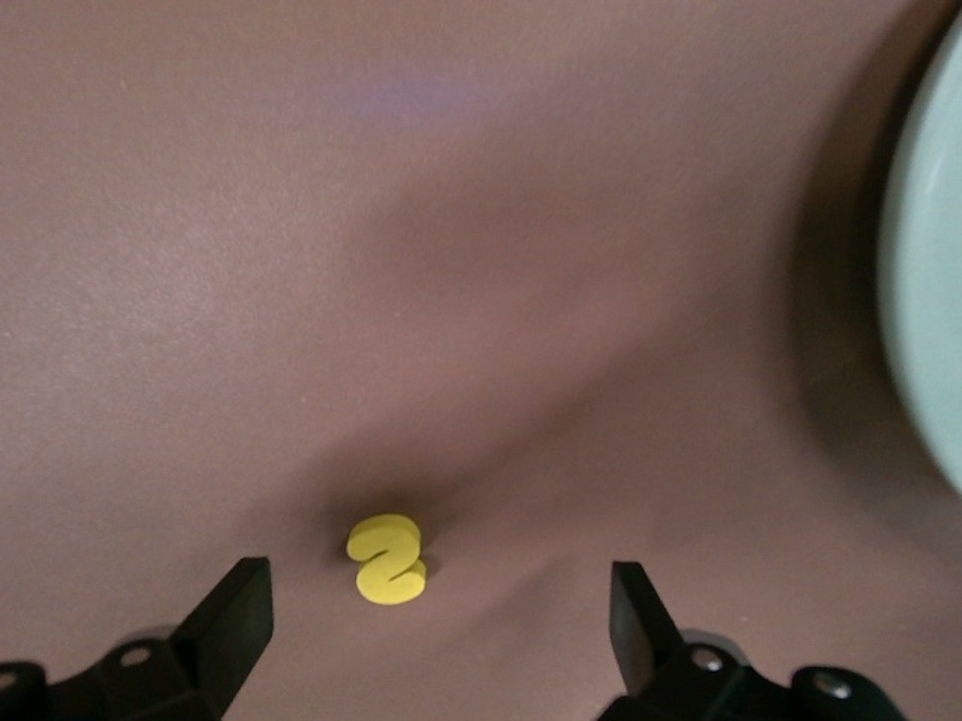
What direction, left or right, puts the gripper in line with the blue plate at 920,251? right
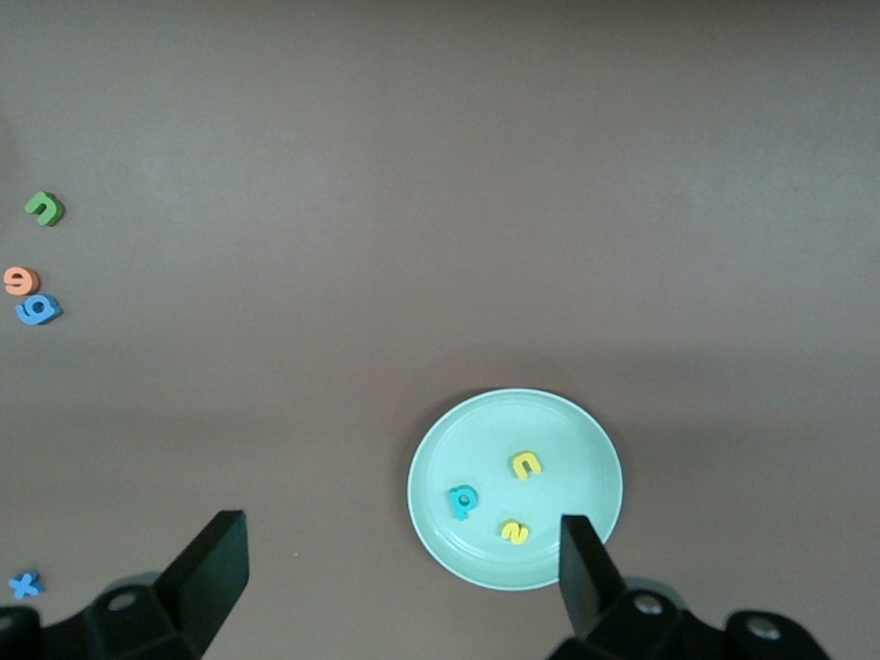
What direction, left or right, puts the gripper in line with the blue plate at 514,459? right
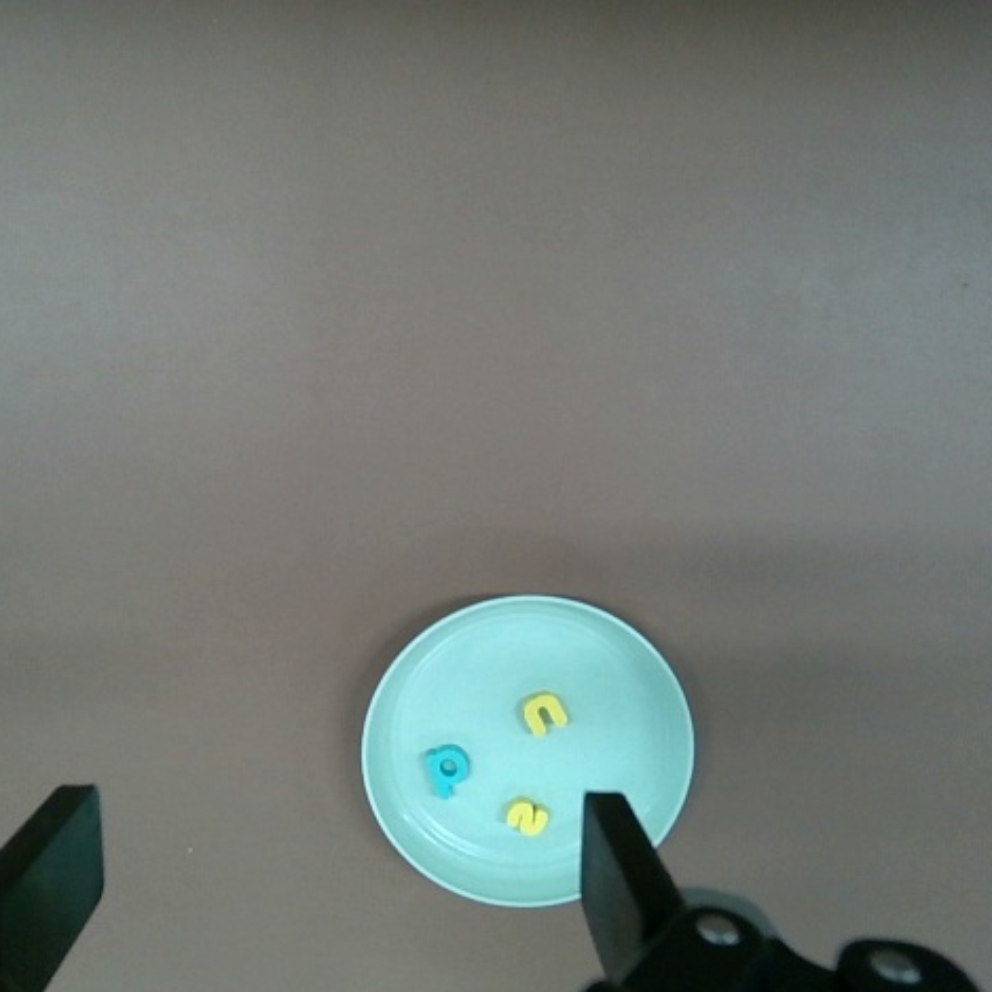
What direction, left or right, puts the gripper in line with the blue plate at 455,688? right
